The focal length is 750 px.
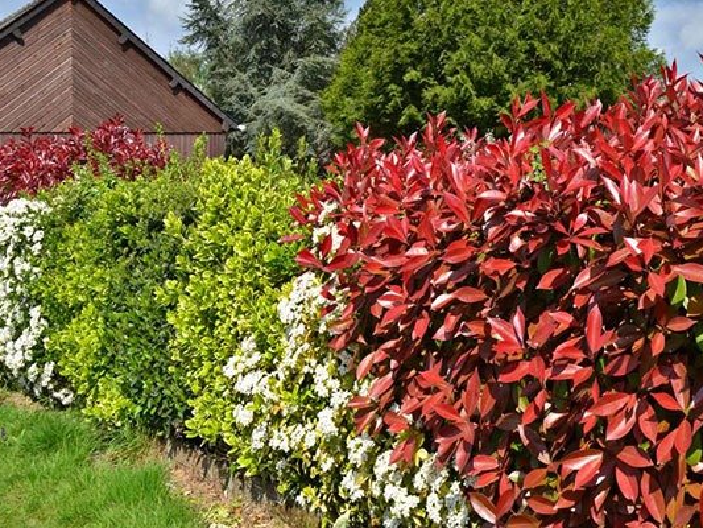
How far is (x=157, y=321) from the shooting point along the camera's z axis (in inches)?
168

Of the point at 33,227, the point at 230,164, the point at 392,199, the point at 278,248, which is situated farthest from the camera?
the point at 33,227

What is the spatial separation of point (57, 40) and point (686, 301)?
84.7 feet

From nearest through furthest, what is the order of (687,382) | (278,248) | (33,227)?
1. (687,382)
2. (278,248)
3. (33,227)

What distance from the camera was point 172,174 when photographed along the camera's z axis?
497cm

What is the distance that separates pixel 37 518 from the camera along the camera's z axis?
12.3 ft

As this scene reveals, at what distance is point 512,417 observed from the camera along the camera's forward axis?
6.58 feet

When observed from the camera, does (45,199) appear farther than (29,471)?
Yes

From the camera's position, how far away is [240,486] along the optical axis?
3.85 m

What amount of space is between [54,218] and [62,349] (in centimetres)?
99

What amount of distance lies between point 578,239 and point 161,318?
9.66 feet

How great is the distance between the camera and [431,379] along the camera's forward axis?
2191 mm

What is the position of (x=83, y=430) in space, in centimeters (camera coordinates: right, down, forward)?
(-168, 105, 474)

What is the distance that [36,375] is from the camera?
573 centimetres

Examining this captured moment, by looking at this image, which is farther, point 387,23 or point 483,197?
point 387,23

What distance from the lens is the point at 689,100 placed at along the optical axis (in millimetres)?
2516

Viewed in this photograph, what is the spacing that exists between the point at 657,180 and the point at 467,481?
1078 millimetres

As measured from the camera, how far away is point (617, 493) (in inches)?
71.3

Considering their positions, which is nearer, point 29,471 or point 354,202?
point 354,202

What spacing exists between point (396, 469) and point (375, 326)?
0.50m

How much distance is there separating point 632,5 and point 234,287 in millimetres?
22787

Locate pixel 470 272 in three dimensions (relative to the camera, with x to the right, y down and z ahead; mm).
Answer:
(342, 25, 2139)

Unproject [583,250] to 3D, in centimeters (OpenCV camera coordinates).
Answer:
(57, -3, 183)
